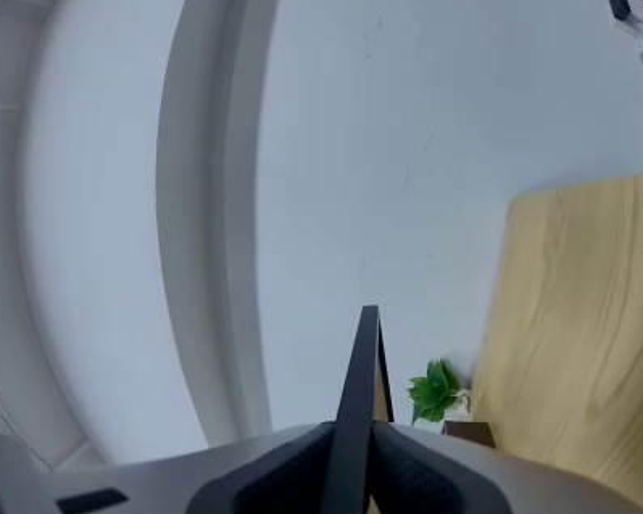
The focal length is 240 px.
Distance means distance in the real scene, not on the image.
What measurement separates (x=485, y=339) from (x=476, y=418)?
0.654ft

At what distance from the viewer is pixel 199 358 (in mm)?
678

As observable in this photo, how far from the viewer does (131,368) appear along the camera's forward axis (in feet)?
2.363

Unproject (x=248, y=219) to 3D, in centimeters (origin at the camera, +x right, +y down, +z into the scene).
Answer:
(-19.3, -10.1, 65.7)

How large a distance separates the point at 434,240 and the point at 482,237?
4.35 inches

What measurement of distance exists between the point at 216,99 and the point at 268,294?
0.570 metres

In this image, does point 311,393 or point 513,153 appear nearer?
point 513,153

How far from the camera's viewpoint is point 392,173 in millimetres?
525

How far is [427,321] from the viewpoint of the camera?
54.1 cm

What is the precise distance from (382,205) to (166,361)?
73.3 centimetres

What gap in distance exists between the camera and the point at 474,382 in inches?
19.42

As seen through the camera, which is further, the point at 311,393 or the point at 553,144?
the point at 311,393

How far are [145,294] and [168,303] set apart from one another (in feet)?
0.299

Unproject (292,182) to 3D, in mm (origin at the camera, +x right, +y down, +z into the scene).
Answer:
(-72, -181, 603)

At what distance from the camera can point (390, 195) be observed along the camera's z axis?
21.00 inches

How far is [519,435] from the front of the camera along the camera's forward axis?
0.253m

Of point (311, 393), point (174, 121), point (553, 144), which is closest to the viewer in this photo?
point (553, 144)

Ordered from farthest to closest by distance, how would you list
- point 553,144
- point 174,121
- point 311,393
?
point 311,393 → point 174,121 → point 553,144

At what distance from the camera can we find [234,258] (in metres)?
0.691

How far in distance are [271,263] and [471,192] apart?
51.4cm

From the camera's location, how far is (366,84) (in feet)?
1.688

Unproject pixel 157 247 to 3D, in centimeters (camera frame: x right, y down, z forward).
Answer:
(-39.8, -3.5, 55.2)

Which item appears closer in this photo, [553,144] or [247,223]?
[553,144]
